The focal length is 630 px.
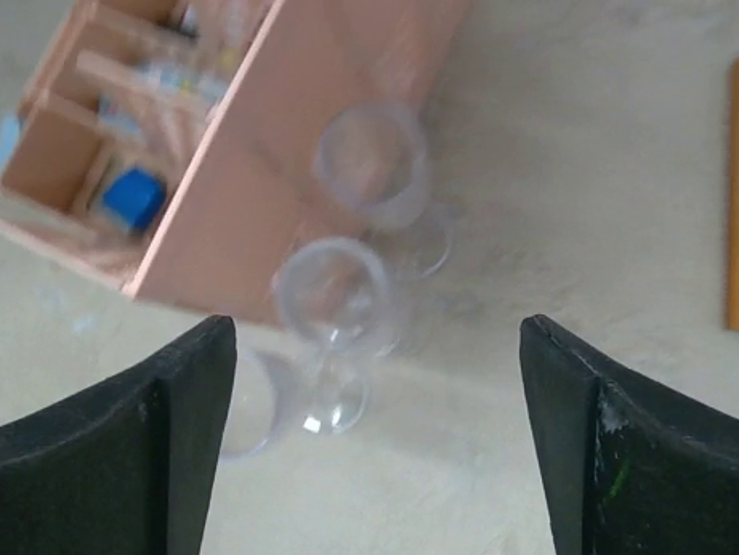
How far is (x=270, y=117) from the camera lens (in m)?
0.290

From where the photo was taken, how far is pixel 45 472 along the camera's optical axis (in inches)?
2.69

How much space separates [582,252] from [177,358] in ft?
1.411

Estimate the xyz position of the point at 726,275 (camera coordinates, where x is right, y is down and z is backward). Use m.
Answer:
(0.271, -0.002, -0.468)

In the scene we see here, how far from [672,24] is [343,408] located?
41.4 cm

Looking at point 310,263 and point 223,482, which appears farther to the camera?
point 223,482

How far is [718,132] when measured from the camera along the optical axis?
488 millimetres

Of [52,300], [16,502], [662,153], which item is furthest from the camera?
[52,300]

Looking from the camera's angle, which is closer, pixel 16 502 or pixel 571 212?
pixel 16 502

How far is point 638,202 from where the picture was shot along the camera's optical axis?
19.31 inches

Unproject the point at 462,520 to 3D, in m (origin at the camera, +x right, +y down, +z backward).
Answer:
(0.070, 0.184, -0.478)

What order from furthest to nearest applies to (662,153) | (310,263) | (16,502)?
(662,153), (310,263), (16,502)

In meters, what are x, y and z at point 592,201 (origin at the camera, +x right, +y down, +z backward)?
(0.178, -0.061, -0.497)

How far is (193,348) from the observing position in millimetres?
121

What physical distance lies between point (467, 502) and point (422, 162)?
0.286 metres

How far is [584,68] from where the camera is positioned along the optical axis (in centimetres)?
51.4

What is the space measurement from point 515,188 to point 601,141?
7.9cm

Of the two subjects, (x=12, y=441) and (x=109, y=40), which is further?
(x=109, y=40)

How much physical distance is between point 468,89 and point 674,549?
49.5 centimetres

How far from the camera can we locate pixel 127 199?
1.750 ft

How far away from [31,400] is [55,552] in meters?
0.553

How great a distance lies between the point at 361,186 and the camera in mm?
343

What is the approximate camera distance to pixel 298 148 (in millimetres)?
333
